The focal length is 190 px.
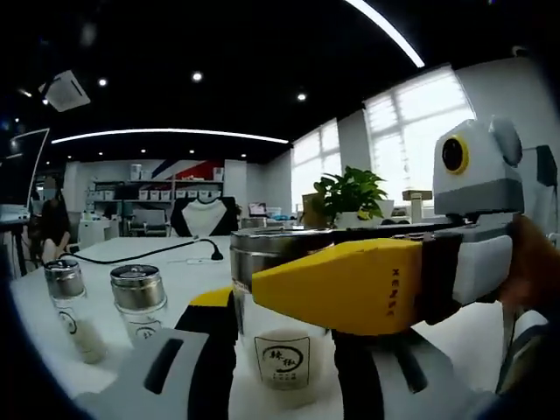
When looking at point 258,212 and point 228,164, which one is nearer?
point 258,212

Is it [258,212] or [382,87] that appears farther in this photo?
[258,212]

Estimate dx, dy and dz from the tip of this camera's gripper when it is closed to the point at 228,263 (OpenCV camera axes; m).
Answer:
(-0.148, 0.095, 0.328)

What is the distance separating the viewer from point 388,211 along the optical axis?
1.248 meters

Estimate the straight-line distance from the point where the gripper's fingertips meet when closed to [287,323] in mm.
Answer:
50

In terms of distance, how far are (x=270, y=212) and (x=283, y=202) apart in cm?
119.8

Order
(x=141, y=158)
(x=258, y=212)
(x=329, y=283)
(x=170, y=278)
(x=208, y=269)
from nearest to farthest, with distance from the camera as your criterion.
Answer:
(x=329, y=283)
(x=170, y=278)
(x=208, y=269)
(x=258, y=212)
(x=141, y=158)

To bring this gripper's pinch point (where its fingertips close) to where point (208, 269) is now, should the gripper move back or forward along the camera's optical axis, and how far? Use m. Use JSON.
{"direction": "forward", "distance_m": 0.264}

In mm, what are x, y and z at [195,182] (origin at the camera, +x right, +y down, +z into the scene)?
(-2486, -713, 4598)

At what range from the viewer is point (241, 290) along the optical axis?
0.279 feet

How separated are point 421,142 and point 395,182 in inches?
26.71

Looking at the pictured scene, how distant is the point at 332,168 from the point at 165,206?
418.9cm

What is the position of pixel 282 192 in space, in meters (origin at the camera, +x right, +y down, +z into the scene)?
(-0.101, -0.407, 4.837)

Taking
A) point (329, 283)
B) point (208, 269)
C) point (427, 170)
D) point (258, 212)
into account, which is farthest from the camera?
point (258, 212)

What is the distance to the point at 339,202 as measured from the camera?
0.894 metres

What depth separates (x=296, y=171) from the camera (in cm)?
432.1

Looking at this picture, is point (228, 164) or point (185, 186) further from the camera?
point (228, 164)

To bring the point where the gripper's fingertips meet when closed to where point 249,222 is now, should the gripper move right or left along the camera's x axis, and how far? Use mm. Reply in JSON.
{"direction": "left", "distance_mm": 68}

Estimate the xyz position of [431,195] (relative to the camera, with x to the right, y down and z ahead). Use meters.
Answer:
(1.356, -0.119, 1.315)

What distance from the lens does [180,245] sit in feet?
1.443

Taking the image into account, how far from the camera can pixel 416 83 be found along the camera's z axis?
1601 millimetres

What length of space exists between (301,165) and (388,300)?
4218 millimetres

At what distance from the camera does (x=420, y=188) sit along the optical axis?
183.3 cm

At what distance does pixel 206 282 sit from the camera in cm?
31.0

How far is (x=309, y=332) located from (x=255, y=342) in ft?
0.098

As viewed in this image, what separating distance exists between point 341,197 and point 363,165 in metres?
2.015

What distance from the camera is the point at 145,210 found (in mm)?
3733
